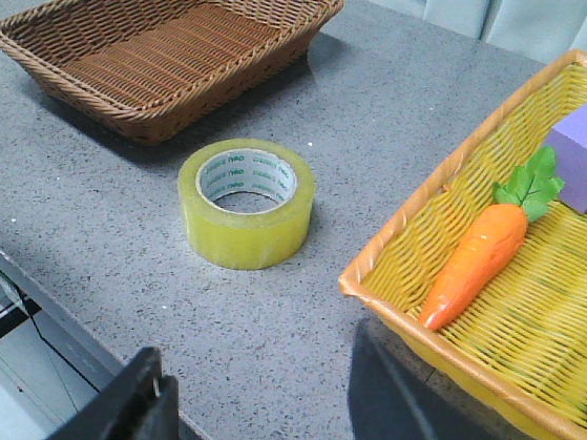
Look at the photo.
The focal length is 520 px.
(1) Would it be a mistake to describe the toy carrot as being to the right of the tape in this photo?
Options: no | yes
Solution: no
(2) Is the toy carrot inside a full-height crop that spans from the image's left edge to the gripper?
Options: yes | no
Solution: no
